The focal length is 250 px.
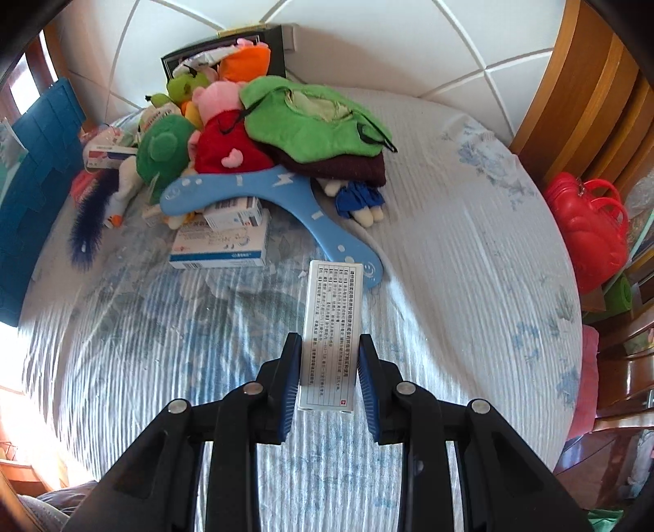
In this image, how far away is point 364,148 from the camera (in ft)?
0.89

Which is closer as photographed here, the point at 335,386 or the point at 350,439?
the point at 335,386

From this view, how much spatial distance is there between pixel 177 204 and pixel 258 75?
0.990 ft

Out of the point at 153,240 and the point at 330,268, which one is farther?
the point at 153,240

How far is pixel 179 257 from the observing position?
26.7 centimetres

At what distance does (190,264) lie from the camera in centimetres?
27.3

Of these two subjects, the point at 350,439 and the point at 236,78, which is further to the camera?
the point at 236,78

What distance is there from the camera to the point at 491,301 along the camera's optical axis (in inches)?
10.24

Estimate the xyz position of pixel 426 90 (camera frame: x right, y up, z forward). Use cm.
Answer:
(25.7, 48.3, 48.1)

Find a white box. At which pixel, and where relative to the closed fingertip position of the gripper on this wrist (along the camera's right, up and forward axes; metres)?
(331, 332), offset (0.001, 0.012, -0.018)

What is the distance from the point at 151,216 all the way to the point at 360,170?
0.30m

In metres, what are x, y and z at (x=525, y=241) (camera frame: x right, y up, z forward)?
(0.313, 0.056, 0.301)

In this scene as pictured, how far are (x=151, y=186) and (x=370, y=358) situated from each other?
365mm

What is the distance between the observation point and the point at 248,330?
0.25 m

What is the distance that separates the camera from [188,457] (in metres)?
0.05

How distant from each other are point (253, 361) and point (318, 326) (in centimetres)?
15.3

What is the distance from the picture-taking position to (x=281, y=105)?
271mm

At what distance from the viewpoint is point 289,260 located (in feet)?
0.93

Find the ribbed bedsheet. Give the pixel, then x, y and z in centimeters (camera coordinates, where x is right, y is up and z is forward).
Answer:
[450,246], at (15.8, 3.9, 29.3)
